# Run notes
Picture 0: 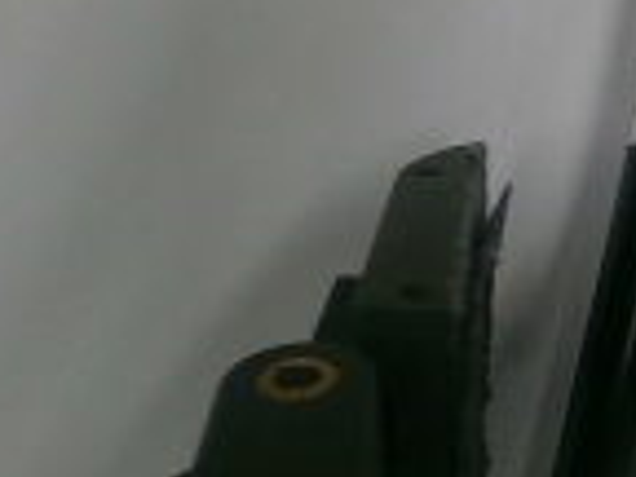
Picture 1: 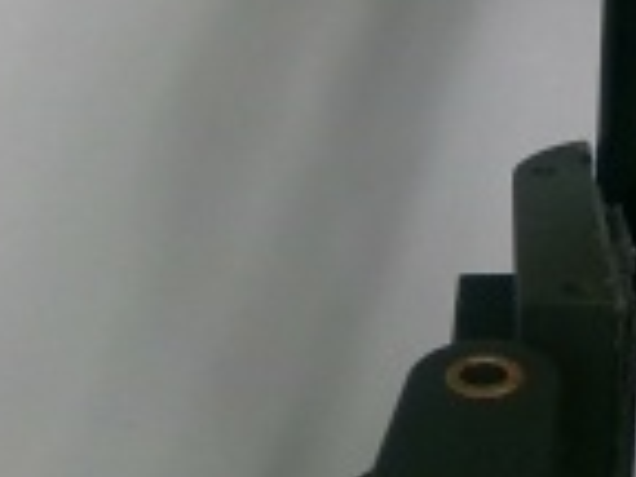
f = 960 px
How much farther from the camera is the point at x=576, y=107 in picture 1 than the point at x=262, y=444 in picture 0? 13.6 centimetres.
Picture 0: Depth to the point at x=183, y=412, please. 12.4 centimetres.
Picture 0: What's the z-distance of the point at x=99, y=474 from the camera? 12.5 centimetres.
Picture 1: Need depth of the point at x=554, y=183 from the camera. 11.3 centimetres.
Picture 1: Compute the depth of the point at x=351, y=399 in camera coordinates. 18.9 centimetres.
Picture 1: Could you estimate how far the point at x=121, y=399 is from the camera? 19.8 centimetres.
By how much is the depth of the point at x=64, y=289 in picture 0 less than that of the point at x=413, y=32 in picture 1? 8.7 centimetres.
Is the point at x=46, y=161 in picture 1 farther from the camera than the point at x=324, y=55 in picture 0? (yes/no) Yes.
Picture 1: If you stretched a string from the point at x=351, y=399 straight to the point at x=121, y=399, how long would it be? 4.4 centimetres.
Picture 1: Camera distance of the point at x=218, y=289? 20.2 centimetres.
